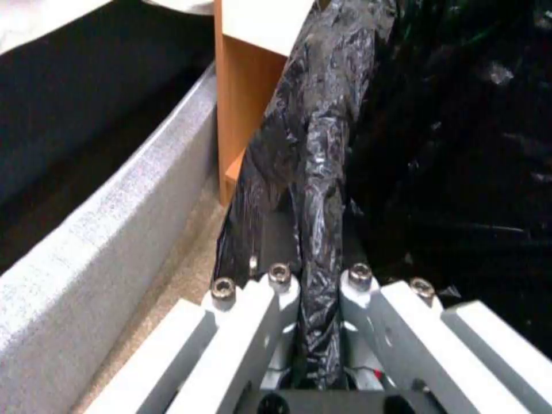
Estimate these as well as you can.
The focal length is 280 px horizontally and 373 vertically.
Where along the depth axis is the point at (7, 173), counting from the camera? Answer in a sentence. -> From the viewpoint of this photo, the point at (7, 173) is 244 millimeters away.
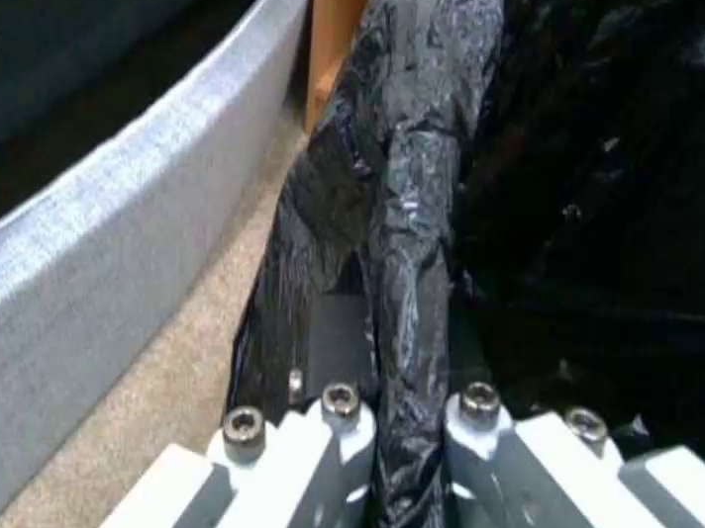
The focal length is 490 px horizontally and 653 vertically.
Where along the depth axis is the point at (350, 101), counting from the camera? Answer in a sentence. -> From the viewpoint of this photo, the point at (350, 101) is 130 millimeters away.
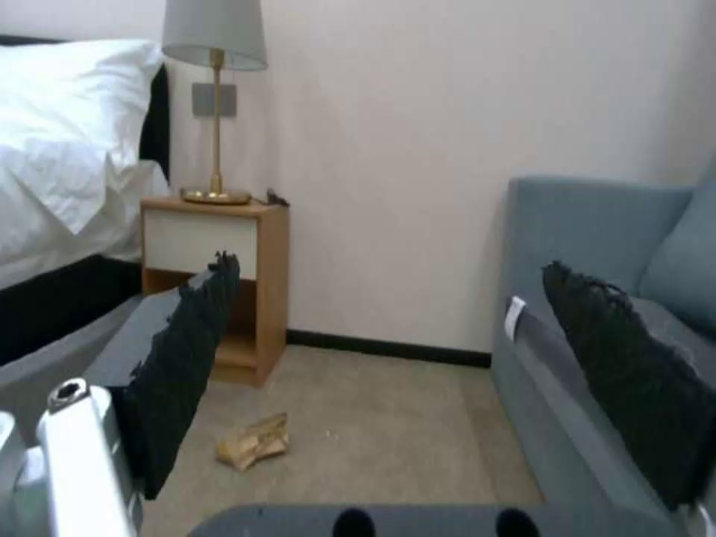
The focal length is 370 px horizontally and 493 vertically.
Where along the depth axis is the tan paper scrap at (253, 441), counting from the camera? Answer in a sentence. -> From the viewpoint of this photo, the tan paper scrap at (253, 441) is 899 millimeters away.
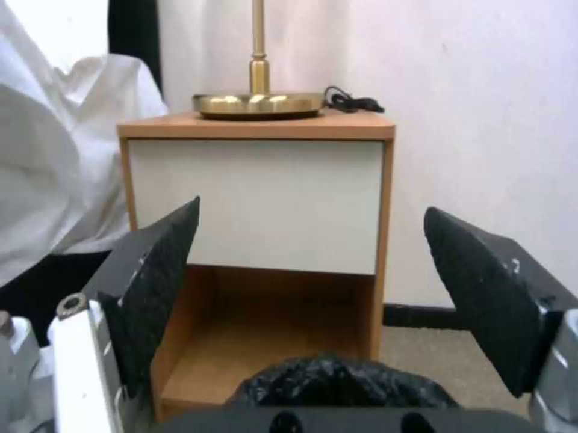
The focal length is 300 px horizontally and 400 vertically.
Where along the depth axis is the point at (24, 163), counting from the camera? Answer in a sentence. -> From the viewpoint of this photo, the point at (24, 163) is 254 millimeters away.
